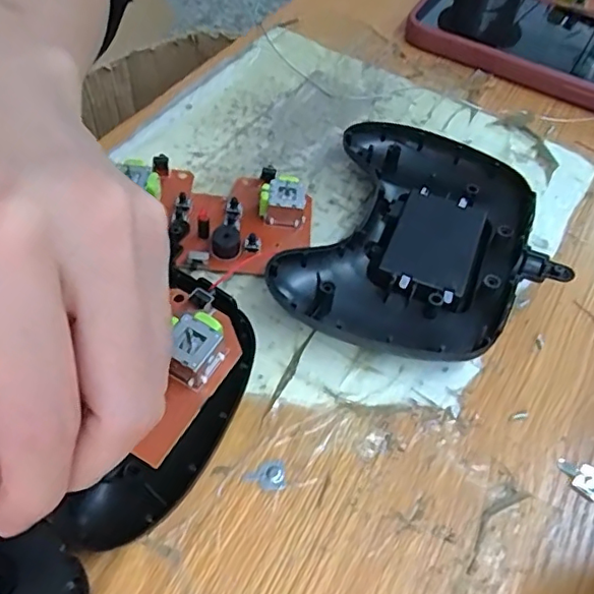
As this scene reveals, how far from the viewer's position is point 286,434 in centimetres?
20.6

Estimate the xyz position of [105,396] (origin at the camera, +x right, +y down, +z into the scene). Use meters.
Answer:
(-0.043, 0.022, 0.130)

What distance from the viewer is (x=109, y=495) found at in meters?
0.187

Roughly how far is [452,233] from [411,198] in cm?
2.6

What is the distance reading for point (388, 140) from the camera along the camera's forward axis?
0.285m

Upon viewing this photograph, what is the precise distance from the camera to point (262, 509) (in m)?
0.191

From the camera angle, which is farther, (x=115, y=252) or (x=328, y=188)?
(x=328, y=188)

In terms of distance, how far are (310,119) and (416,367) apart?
0.505 ft

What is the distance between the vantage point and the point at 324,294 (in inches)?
8.86

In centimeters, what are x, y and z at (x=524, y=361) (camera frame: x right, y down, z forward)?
(9.1, 2.6, 23.3)

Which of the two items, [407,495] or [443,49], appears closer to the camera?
[407,495]

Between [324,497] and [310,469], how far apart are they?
0.011 m

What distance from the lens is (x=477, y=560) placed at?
0.609 ft

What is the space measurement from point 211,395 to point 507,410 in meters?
0.110

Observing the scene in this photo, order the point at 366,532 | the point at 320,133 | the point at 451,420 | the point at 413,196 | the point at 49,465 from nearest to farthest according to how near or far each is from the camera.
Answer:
the point at 49,465 < the point at 366,532 < the point at 451,420 < the point at 413,196 < the point at 320,133

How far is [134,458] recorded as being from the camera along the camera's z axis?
179mm

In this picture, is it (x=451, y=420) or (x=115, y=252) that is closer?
(x=115, y=252)

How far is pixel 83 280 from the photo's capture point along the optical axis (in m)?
0.126

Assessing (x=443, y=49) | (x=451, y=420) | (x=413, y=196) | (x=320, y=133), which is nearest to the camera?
(x=451, y=420)

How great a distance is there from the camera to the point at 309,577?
0.590 feet

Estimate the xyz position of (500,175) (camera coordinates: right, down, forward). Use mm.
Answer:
(95, -57, 272)

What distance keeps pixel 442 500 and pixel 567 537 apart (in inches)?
1.65

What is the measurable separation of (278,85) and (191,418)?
208 millimetres
